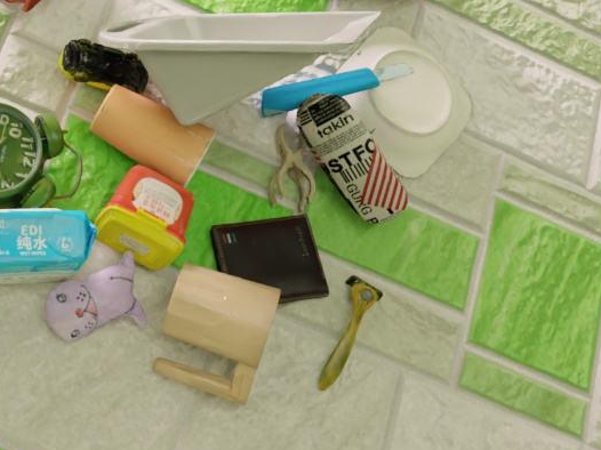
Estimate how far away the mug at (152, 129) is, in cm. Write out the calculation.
Opposite edges: (99, 108), (202, 160)
Real size across the view ~ 12.5 cm
Apparent size = sqrt((202 - 99)**2 + (160 - 108)**2) = 115 px
Focal length ~ 1050 px
Distance = focal length * real size / apparent size = 1050 * 12.5 / 115 = 114.1 cm
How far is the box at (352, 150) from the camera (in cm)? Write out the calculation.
Opposite edges: (311, 96), (392, 218)
Real size across the view ~ 16.7 cm
Apparent size = sqrt((392 - 311)**2 + (218 - 96)**2) = 146 px
Distance = focal length * real size / apparent size = 1050 * 16.7 / 146 = 120.1 cm
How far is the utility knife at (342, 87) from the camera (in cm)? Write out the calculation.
Opposite edges: (260, 105), (409, 65)
Real size across the view ~ 18.1 cm
Apparent size = sqrt((409 - 260)**2 + (105 - 65)**2) = 154 px
Distance = focal length * real size / apparent size = 1050 * 18.1 / 154 = 123.4 cm
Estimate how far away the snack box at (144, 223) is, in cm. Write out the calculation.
Opposite edges: (107, 202), (183, 248)
Real size across the view ~ 9.4 cm
Apparent size = sqrt((183 - 107)**2 + (248 - 202)**2) = 89 px
Distance = focal length * real size / apparent size = 1050 * 9.4 / 89 = 110.9 cm
